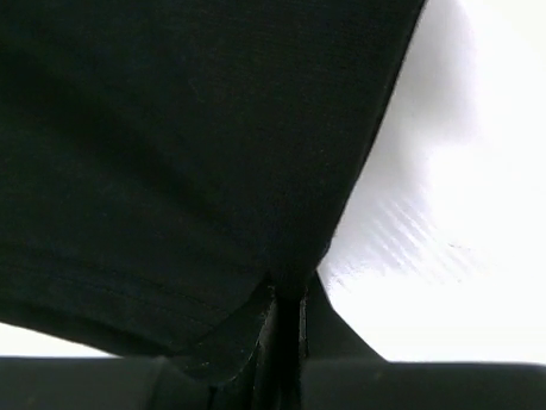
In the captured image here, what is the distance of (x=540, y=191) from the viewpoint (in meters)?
0.16

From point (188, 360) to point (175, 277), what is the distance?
0.11m

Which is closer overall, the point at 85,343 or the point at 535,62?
the point at 535,62

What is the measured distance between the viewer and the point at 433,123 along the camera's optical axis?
15.6 cm

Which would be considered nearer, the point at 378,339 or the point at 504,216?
the point at 504,216

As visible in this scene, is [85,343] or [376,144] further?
[85,343]

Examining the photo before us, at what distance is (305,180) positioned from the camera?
0.16 m

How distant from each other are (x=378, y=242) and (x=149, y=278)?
9.0cm

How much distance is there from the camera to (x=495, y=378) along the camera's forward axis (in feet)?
0.10

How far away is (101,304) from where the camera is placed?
0.631 ft

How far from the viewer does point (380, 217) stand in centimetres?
17.2

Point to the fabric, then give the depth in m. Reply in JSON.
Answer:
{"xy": [161, 112], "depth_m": 0.164}

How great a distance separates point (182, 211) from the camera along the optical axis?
17.5 cm

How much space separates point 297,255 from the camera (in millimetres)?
161

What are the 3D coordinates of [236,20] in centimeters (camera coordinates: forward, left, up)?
(14.8, 1.1, 5.7)

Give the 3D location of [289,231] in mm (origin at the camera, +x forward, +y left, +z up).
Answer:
(163, -6, -9)

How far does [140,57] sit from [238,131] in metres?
0.04

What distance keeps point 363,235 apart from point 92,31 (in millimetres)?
117
